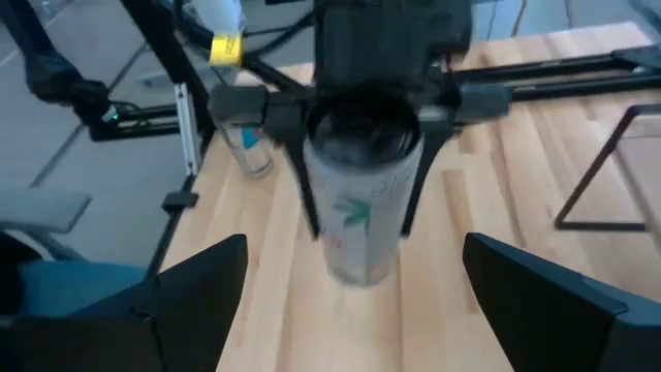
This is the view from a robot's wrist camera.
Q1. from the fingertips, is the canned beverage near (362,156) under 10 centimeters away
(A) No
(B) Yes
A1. B

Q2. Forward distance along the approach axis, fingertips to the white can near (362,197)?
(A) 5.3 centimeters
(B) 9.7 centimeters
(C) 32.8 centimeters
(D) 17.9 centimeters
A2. A

